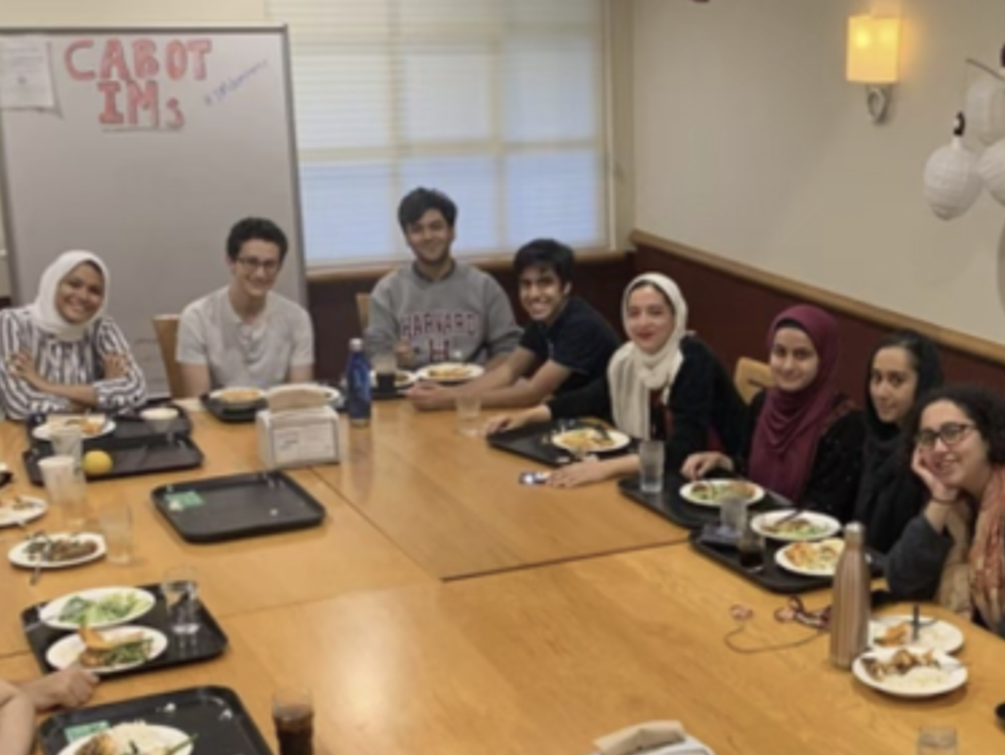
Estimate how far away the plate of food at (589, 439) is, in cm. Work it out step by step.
Endpoints: (549, 443), (627, 435)
True size ≈ 23.1 cm
Size in the image = √((627 − 549)² + (443 − 435)²) = 78 px
Focal length ≈ 1610 px
Distance from the camera = focal length × true size / size in the image = 1610 × 23.1 / 78 = 476.8 cm
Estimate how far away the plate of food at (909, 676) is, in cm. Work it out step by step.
Endpoints: (852, 672), (968, 672)
True size ≈ 22.4 cm
Size in the image = 968 − 852 = 116 px
Distance from the camera = focal length × true size / size in the image = 1610 × 22.4 / 116 = 310.9 cm
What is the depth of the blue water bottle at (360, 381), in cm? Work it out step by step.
Endpoints: (359, 337), (356, 423)
True size ≈ 26.7 cm
Size in the image = √((359 − 356)² + (423 − 337)²) = 86 px
Distance from the camera = focal length × true size / size in the image = 1610 × 26.7 / 86 = 499.8 cm
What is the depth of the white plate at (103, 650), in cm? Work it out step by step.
Endpoints: (46, 660), (167, 642)
True size ≈ 23.9 cm
Size in the image = √((167 − 46)² + (660 − 642)²) = 122 px
Distance from the camera = focal length × true size / size in the image = 1610 × 23.9 / 122 = 315.4 cm
